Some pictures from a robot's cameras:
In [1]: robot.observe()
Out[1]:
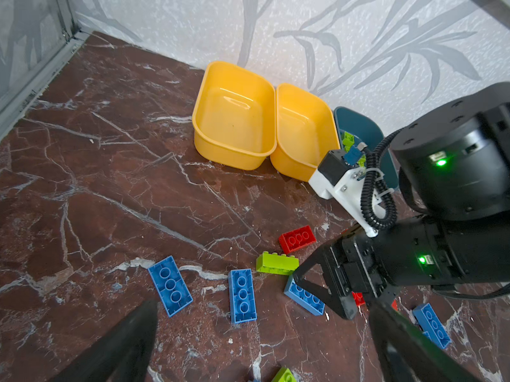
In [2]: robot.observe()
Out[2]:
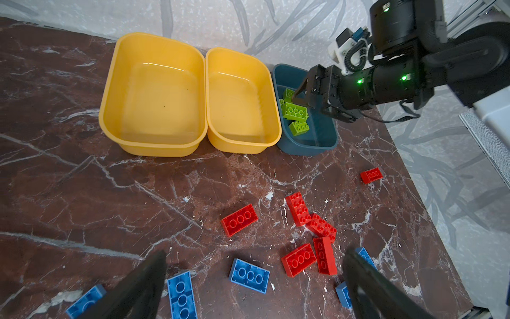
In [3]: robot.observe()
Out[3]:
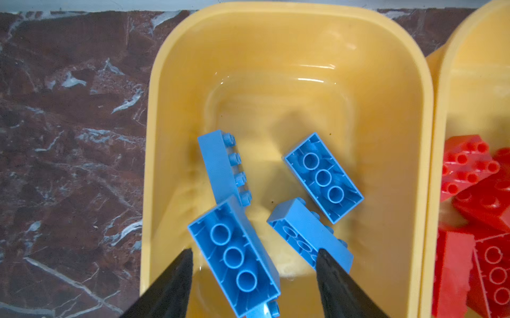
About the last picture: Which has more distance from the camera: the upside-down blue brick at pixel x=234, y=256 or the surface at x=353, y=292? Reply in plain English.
When the surface at x=353, y=292 and the upside-down blue brick at pixel x=234, y=256 are compared by camera distance, the farther is the upside-down blue brick at pixel x=234, y=256.

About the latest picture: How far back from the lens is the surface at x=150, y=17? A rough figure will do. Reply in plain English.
The surface at x=150, y=17 has a depth from the camera of 0.17 m.

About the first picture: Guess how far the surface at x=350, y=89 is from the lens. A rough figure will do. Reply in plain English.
The surface at x=350, y=89 is at a depth of 0.63 m.

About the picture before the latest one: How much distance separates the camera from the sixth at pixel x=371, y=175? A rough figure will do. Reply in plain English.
The distance between the camera and the sixth at pixel x=371, y=175 comes out to 0.52 m.

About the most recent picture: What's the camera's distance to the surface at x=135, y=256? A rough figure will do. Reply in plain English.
The distance between the lens and the surface at x=135, y=256 is 0.18 m.

